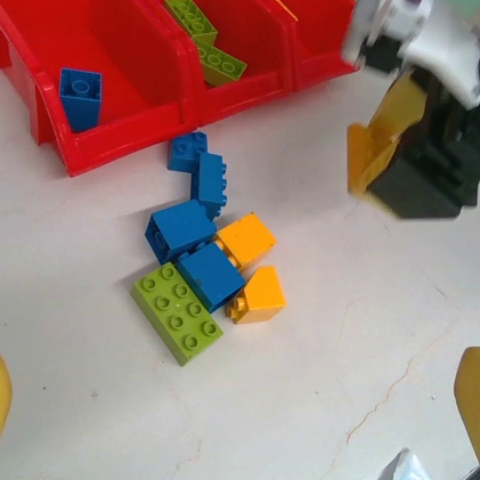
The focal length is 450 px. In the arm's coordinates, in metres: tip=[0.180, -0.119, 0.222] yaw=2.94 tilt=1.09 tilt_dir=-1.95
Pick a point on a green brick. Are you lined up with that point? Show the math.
Green brick: at (184, 325)
Where the gripper would land, going straight down: (117, 465)
Offset right in the picture ≈ 0.031 m
Offset up in the picture ≈ 0.080 m
Picture right, in the arm's axes = (cos(yaw), sin(yaw)) = (cos(2.94), sin(2.94)) = (-0.980, 0.200)
Picture up, in the arm's axes = (-sin(yaw), cos(yaw)) = (-0.200, -0.980)
Move = offset right × picture right + offset up × picture up = 0.031 × (-0.980, 0.200) + 0.080 × (-0.200, -0.980) = (-0.046, -0.072) m
New position = tip + move = (0.180, -0.119) + (-0.046, -0.072) = (0.134, -0.191) m
Length of the move = √((-0.046)² + (-0.072)²) = 0.085 m
Lined up (within 0.02 m)? 0.085 ≥ 0.02, so no
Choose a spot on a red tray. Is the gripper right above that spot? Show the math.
Red tray: at (78, 9)
Where the gripper would land, going straight down: (117, 465)
Offset right in the picture ≈ -0.089 m
Offset up in the picture ≈ 0.369 m
Picture right, in the arm's axes = (cos(yaw), sin(yaw)) = (cos(2.94), sin(2.94)) = (-0.980, 0.200)
Picture up, in the arm's axes = (-sin(yaw), cos(yaw)) = (-0.200, -0.980)
Move = offset right × picture right + offset up × picture up = -0.089 × (-0.980, 0.200) + 0.369 × (-0.200, -0.980) = (0.013, -0.379) m
New position = tip + move = (0.180, -0.119) + (0.013, -0.379) = (0.193, -0.498) m
Length of the move = √(0.013² + (-0.379)²) = 0.379 m
Lined up (within 0.02 m)? 0.379 ≥ 0.02, so no
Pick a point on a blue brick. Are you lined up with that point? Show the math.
Blue brick: at (179, 228)
Where the gripper would land, going straight down: (117, 465)
Offset right in the picture ≈ 0.022 m
Offset up in the picture ≈ 0.146 m
Picture right, in the arm's axes = (cos(yaw), sin(yaw)) = (cos(2.94), sin(2.94)) = (-0.980, 0.200)
Picture up, in the arm's axes = (-sin(yaw), cos(yaw)) = (-0.200, -0.980)
Move = offset right × picture right + offset up × picture up = 0.022 × (-0.980, 0.200) + 0.146 × (-0.200, -0.980) = (-0.051, -0.139) m
New position = tip + move = (0.180, -0.119) + (-0.051, -0.139) = (0.129, -0.258) m
Length of the move = √((-0.051)² + (-0.139)²) = 0.148 m
Lined up (within 0.02 m)? 0.148 ≥ 0.02, so no
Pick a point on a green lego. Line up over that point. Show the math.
Green lego: at (221, 68)
Where the gripper would land, going straight down: (117, 465)
Offset right in the picture ≈ 0.054 m
Offset up in the picture ≈ 0.339 m
Picture right, in the arm's axes = (cos(yaw), sin(yaw)) = (cos(2.94), sin(2.94)) = (-0.980, 0.200)
Picture up, in the arm's axes = (-sin(yaw), cos(yaw)) = (-0.200, -0.980)
Move = offset right × picture right + offset up × picture up = 0.054 × (-0.980, 0.200) + 0.339 × (-0.200, -0.980) = (-0.121, -0.321) m
New position = tip + move = (0.180, -0.119) + (-0.121, -0.321) = (0.059, -0.440) m
Length of the move = √((-0.121)² + (-0.321)²) = 0.343 m
Lined up to begin with (within 0.02 m)? 0.343 ≥ 0.02, so no
